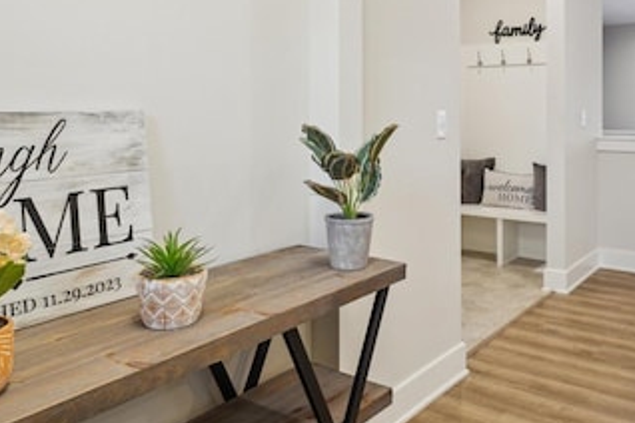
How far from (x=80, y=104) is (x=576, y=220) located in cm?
344

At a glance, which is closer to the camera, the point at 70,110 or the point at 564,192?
the point at 70,110

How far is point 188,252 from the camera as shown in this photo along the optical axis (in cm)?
125

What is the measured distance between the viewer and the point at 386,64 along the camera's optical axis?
2130 millimetres

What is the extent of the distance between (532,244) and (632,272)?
752mm

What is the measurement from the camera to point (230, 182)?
1.64 meters

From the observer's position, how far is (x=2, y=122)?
1196mm

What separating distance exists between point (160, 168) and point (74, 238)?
26cm

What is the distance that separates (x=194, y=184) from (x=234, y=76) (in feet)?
1.02

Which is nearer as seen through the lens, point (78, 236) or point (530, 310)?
point (78, 236)

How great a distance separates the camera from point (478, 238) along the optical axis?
15.7 feet

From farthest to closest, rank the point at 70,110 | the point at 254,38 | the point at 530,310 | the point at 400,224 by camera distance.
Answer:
the point at 530,310 > the point at 400,224 > the point at 254,38 > the point at 70,110

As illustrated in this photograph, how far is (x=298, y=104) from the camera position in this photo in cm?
180

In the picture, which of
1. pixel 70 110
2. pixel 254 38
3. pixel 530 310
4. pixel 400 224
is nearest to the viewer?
pixel 70 110

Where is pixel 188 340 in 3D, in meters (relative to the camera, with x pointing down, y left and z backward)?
(0.22, 0.22, -1.13)

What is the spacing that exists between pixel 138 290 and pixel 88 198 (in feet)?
0.85

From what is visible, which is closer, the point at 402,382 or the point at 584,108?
the point at 402,382

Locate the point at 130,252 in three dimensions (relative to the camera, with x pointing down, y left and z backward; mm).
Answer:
(80, 400, -1395)

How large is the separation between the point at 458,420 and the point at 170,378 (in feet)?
5.26

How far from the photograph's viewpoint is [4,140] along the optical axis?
1.20 metres

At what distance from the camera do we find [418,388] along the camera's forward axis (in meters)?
2.44

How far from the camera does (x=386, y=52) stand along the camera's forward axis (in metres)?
2.12

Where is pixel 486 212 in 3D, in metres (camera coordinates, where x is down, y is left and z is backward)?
(0.00, -1.27, -4.35)
